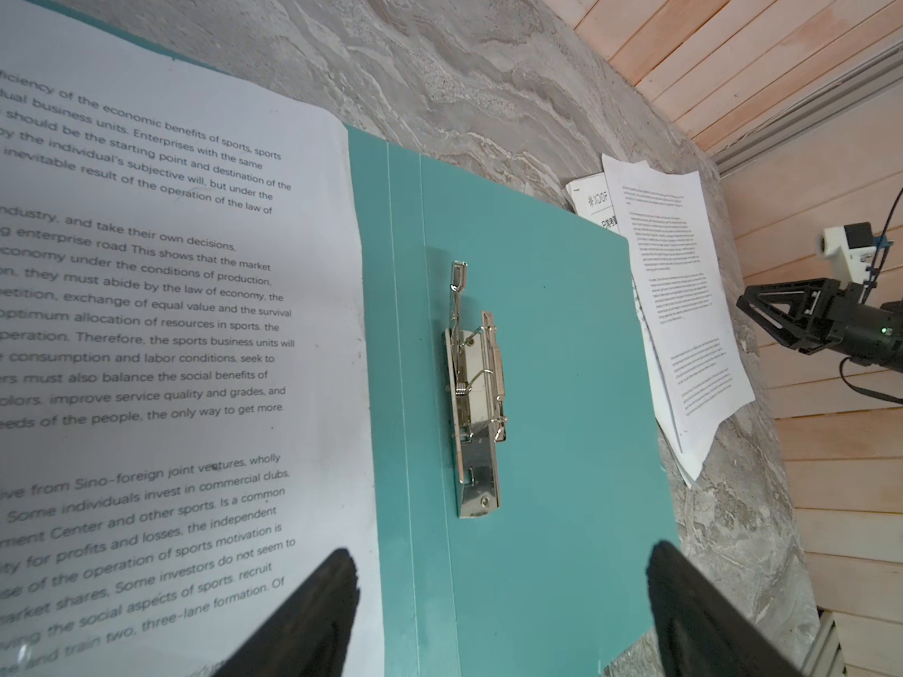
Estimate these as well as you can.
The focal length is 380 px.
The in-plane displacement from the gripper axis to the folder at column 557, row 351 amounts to 4.4 centimeters to the right and 4.0 centimeters down.
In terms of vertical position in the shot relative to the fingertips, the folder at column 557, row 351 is further up.
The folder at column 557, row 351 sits 19.7 centimeters from the gripper's fingertips.
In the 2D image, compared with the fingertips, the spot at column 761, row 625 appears lower.
